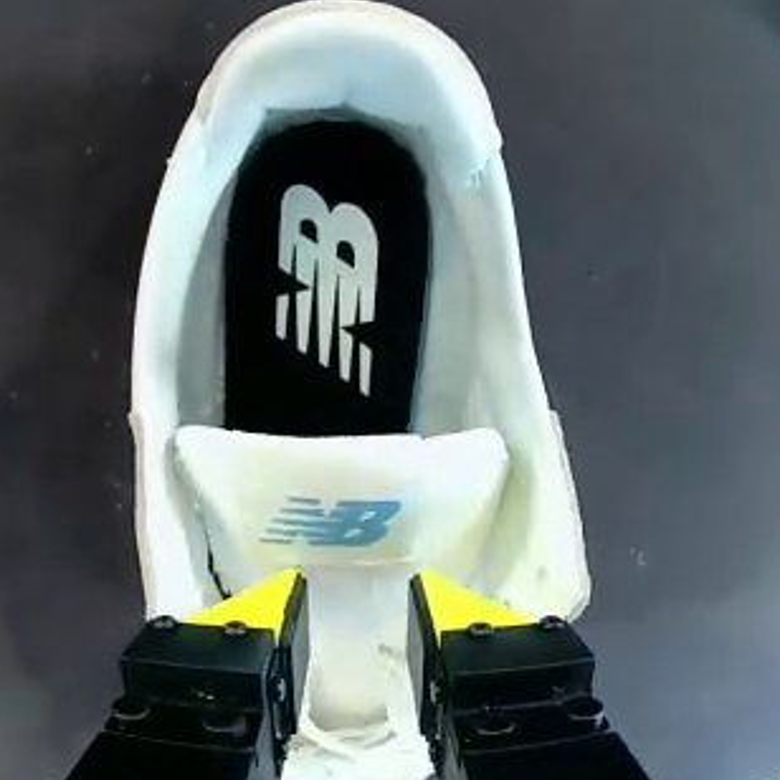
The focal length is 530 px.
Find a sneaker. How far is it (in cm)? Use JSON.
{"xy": [277, 234], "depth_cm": 14.6}
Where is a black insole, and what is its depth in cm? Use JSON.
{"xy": [327, 254], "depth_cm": 14.7}
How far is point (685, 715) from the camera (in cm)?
26.3
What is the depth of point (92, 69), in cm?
16.6
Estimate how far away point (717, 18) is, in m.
0.184
